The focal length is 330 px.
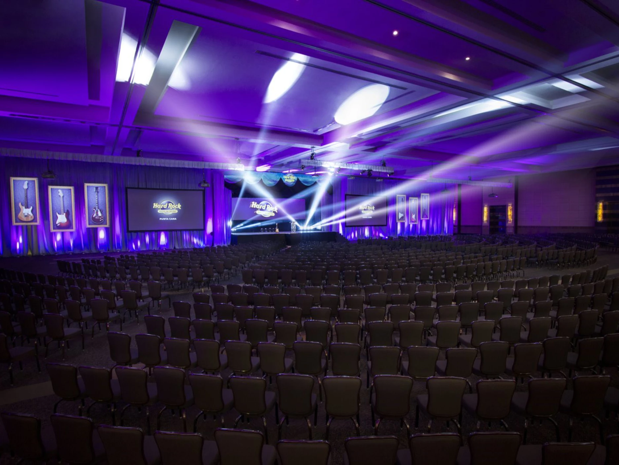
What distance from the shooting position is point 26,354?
4.78 m

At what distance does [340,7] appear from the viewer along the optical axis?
504 cm

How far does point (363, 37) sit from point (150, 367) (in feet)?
20.7

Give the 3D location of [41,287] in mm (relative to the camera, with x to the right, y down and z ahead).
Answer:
(-5890, 1197, 7343)

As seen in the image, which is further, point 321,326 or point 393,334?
point 393,334

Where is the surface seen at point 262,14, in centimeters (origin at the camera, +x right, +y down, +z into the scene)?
(-69, -323, 486)

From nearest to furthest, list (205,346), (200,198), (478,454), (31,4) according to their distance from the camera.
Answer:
(478,454), (205,346), (31,4), (200,198)

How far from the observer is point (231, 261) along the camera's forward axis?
11.9 meters

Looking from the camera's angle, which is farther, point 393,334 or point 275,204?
point 275,204

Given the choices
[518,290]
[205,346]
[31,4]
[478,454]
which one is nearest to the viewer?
[478,454]

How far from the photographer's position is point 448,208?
1188 inches

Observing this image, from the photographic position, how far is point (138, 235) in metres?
17.5

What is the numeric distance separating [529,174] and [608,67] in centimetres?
2118

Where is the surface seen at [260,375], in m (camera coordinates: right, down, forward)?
(-0.71, 2.08, 4.78)

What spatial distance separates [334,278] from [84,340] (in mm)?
5732

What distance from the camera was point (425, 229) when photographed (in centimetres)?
2928

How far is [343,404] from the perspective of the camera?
320 cm

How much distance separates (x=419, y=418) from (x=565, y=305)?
410 cm

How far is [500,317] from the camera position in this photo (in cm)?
579

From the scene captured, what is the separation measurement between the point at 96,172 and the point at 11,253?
16.1 feet

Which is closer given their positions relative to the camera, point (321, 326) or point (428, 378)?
point (428, 378)

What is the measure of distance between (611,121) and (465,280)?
7634mm

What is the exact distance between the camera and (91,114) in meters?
9.77
